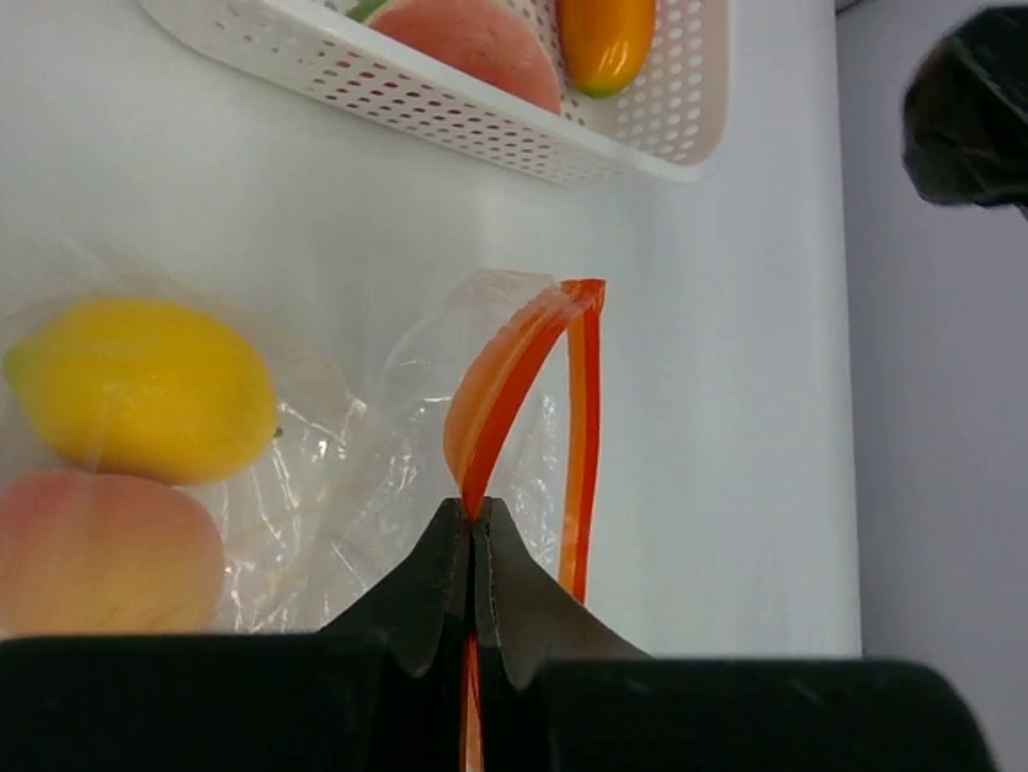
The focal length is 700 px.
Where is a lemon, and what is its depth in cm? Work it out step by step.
Pixel: (132, 386)
Edges: (126, 472), (157, 298)
Apparent size = sqrt((157 - 126)^2 + (472 - 298)^2) = 177 px
Actual size ≈ 6.0 cm
Distance = focal length * actual size / apparent size = 700 * 6.0 / 177 = 23.7 cm
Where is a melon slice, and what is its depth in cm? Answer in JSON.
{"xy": [481, 36], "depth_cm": 34.2}
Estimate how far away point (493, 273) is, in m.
0.393
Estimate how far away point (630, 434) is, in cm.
46.4
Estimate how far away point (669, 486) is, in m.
0.490
